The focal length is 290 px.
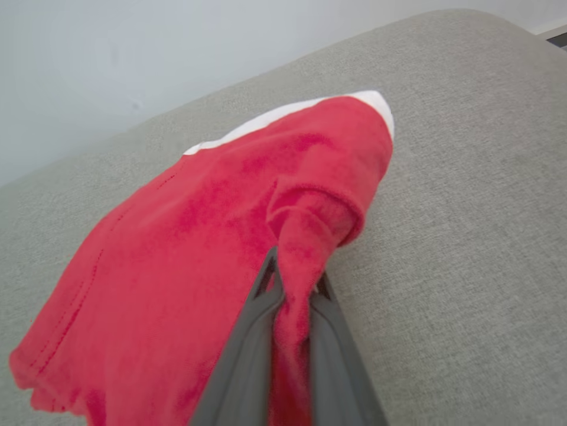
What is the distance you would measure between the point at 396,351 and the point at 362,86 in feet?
0.713

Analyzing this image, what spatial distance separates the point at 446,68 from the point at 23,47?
61.1cm

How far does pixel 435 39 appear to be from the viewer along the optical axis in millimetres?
281

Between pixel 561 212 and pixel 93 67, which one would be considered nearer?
pixel 561 212

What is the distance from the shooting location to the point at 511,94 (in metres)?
0.209

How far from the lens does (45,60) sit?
1.563ft

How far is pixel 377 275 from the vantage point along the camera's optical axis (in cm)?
16.2

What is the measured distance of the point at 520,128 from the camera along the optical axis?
190 mm

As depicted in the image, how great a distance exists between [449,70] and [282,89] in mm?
155

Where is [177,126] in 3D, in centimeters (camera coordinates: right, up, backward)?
(-11.3, 9.2, -31.3)

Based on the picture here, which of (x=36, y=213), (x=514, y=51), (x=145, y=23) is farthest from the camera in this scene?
(x=145, y=23)

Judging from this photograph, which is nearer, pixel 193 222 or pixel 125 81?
pixel 193 222

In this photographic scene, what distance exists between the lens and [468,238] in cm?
16.0

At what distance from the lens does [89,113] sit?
56.4 centimetres

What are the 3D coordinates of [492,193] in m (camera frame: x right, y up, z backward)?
(0.127, 0.012, -0.170)

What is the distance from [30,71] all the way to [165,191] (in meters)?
0.543

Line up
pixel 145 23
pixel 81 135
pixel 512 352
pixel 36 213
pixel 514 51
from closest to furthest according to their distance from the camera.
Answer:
pixel 512 352 < pixel 514 51 < pixel 36 213 < pixel 145 23 < pixel 81 135

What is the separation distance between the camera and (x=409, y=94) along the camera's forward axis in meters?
0.235

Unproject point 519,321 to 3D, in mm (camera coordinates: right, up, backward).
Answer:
(116, -54, -135)

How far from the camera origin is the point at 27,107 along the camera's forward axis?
527 millimetres

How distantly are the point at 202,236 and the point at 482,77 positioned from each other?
253mm

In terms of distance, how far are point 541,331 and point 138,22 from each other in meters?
0.612

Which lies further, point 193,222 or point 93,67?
point 93,67
